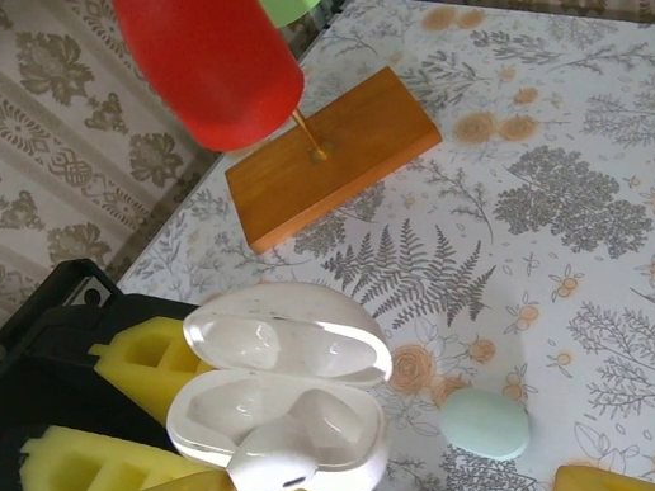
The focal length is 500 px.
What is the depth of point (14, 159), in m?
0.500
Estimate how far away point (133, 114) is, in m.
0.570
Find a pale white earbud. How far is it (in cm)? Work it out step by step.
Position in the image: (274, 462)
Opposite edges: (230, 476), (313, 443)
Size in the image = sqrt((313 - 230)^2 + (476 - 443)^2) = 89 px
Actual size: about 1.6 cm
Depth = focal length * actual size / size in the image = 500 * 1.6 / 89 = 9.0 cm
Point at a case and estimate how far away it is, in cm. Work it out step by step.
Position in the image: (297, 349)
Opposite edges: (200, 375), (379, 405)
Size in the image = sqrt((379 - 200)^2 + (405 - 375)^2) = 181 px
Actual size: about 4.2 cm
Depth = focal length * actual size / size in the image = 500 * 4.2 / 181 = 11.6 cm
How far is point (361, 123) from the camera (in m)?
0.498
